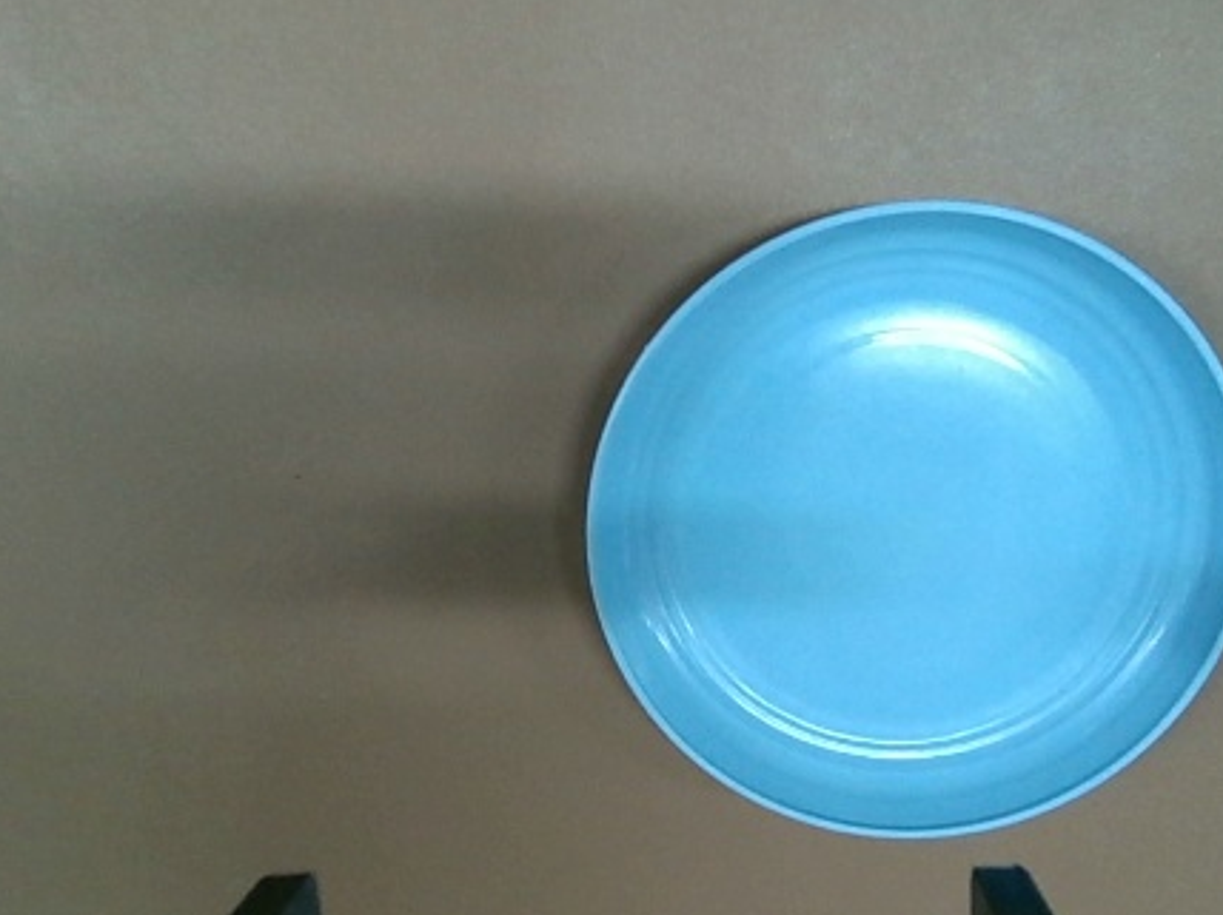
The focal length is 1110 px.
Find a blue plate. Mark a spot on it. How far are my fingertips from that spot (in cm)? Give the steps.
Where the fingertips would meet: at (649, 884), depth ≈ 16.4 cm
Blue plate: at (922, 486), depth ≈ 34.0 cm
Ahead = object depth - fingertip depth = 34.0 - 16.4 = 17.6 cm
Right of the fingertips ≈ 7.2 cm
Down from the fingertips ≈ -5.9 cm
Straight-line distance = sqrt(ahead^2 + right^2 + down^2) = sqrt(17.6^2 + 7.2^2 + (-5.9)^2) = 19.9 cm
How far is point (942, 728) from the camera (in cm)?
35.7
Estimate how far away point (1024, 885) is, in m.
0.141
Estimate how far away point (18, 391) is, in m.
0.345
